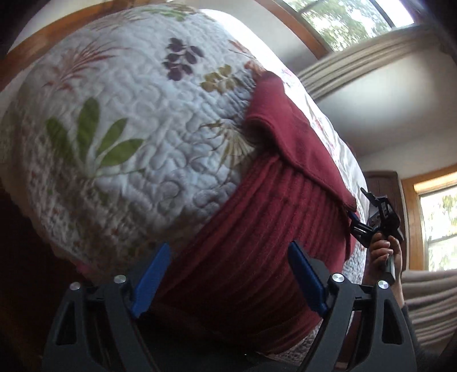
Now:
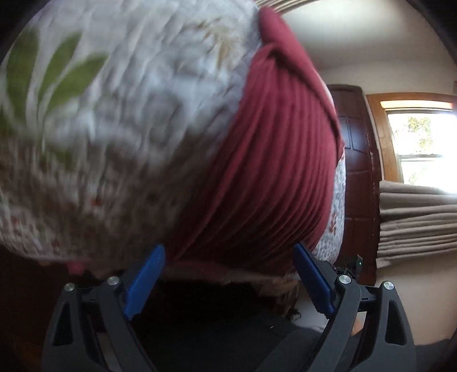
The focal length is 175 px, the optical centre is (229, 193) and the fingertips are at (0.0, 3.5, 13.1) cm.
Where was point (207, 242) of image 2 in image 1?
[185, 294]
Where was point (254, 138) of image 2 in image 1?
[238, 221]
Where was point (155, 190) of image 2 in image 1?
[155, 241]
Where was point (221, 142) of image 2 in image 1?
[206, 222]
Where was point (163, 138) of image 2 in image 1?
[167, 209]
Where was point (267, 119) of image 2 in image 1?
[253, 209]
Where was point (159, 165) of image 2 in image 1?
[161, 226]
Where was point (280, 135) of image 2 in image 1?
[265, 222]
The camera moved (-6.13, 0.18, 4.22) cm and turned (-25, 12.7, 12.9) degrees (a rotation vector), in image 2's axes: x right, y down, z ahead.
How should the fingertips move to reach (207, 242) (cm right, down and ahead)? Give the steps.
In image 1: (185, 294)
Lens distortion: significant, but it mostly cancels in the depth
Without the rotation = (185, 294) rotated by (25, -12.7, -12.9) degrees = (165, 222)
Parallax in x = 165 - 207 = -42 px
Pixels from centre = 165 - 229 = -64 px
Depth = (focal length * move right - pixels from centre * move ahead) / parallax = (175 * (-6.13) - (-64) * 4.22) / (-42) = (-1072.75 - (-270.08)) / (-42) = -802.67 / (-42) = 19.1 cm
Right of the camera ~ -2.4 cm
Down from the camera ~ 5.5 cm
From the fingertips = (right, down, depth) - fingertips = (-2.4, 5.5, 19.1) - (0.0, 3.5, 13.1) = (-2.4, 2.0, 6.0) cm
Is that point where the fingertips would close? no
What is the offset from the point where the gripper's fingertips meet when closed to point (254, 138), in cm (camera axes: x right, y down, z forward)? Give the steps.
In image 1: (238, 221)
Lens distortion: small
Without the rotation = (238, 221) rotated by (25, -12.7, -12.9) degrees = (196, 145)
Parallax in x = 196 - 254 = -58 px
Pixels from centre = 196 - 229 = -33 px
Depth = (focal length * move right - pixels from centre * move ahead) / parallax = (175 * (-6.13) - (-33) * 4.22) / (-58) = (-1072.75 - (-139.26)) / (-58) = -933.49 / (-58) = 16.1 cm
Right of the camera ~ 2.5 cm
Down from the camera ~ -5.2 cm
From the fingertips = (right, down, depth) - fingertips = (2.5, -5.2, 16.1) - (0.0, 3.5, 13.1) = (2.5, -8.7, 3.0) cm
Is that point where the fingertips would close? no
